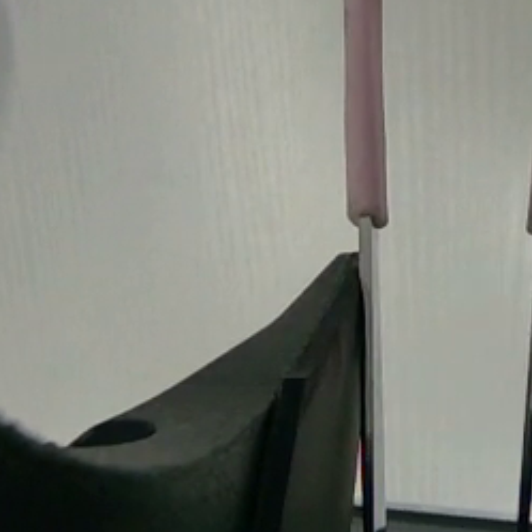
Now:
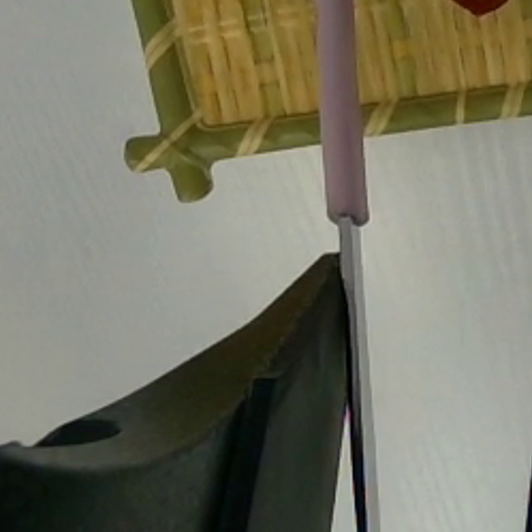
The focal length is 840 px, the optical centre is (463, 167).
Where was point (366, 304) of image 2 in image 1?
[440, 80]
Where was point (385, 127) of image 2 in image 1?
out of view
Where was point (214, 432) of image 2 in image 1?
on the gripper
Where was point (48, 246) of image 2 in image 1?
out of view
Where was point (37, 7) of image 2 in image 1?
out of view
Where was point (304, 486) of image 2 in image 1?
on the gripper
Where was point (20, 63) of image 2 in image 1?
out of view
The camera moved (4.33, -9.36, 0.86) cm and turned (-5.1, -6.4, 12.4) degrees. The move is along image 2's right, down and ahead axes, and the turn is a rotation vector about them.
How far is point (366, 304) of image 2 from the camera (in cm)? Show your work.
Same point in image 1: (440, 80)
Lens distortion: small
Without the rotation = (440, 80) rotated by (5.1, 6.4, -12.4) degrees = (507, 1)
Shift in y = 1 - 304 = -303 px
Pixels from centre = 1 - 167 = -166 px
Depth = (focal length * move down - pixels from centre * move ahead) / shift = (840 * (-9.36) - (-166) * 0.86) / (-303) = (-7862.4 - (-142.76)) / (-303) = -7719.64 / (-303) = 25.5 cm
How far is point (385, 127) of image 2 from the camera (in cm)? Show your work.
Same point in image 1: out of view, so can't triangulate
Depth ~ 21.3 cm
